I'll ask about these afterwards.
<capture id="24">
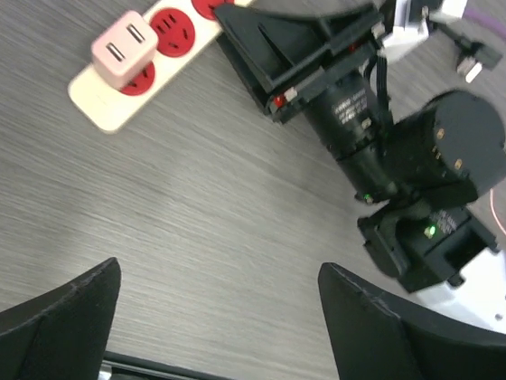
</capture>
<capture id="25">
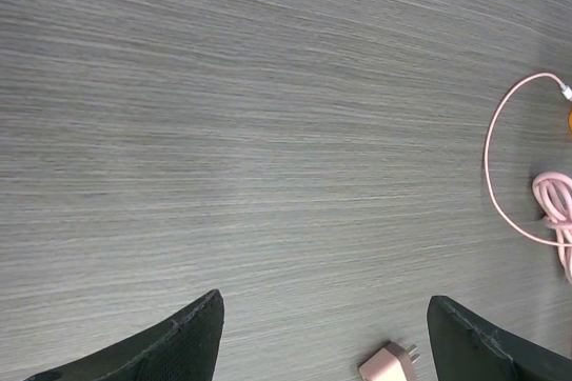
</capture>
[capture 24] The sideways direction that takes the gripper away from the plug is right.
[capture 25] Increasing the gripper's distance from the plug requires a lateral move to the left.
